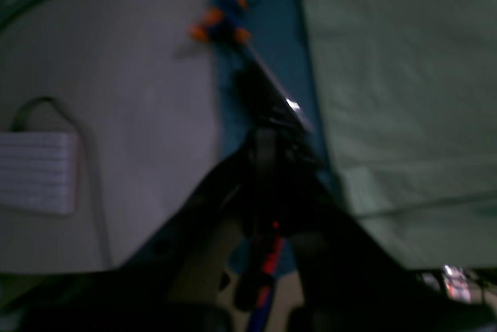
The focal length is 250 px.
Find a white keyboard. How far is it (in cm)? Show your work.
Location: (20, 163)
Edge pixels: (21, 208), (22, 132)
Size in pixels = sqrt((22 - 21)^2 + (208 - 132)^2) = 76 px
Real size: about 12.3 cm
Distance from the camera = focal length * real size / size in pixels = 250 * 12.3 / 76 = 40.5 cm
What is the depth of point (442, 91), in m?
0.25
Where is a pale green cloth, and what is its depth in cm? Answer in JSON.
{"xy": [434, 68], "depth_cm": 25.3}
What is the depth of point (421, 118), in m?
0.25
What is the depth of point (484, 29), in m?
0.24
